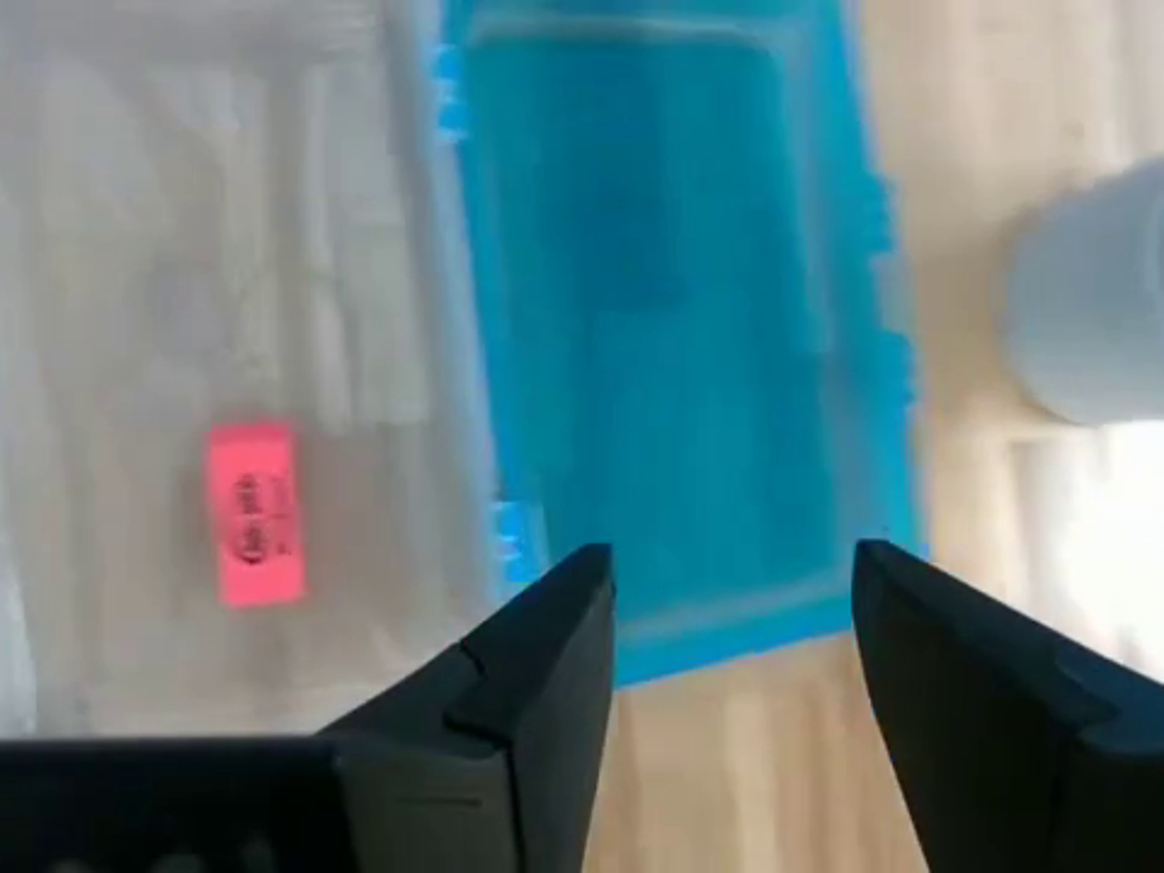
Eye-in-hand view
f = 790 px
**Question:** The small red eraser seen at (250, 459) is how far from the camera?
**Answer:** 215mm.

